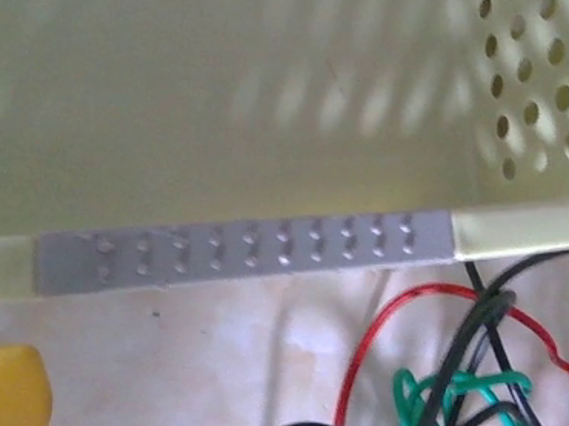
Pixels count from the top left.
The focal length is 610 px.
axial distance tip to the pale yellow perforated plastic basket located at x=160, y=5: 5.3 inches
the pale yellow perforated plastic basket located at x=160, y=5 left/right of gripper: Left
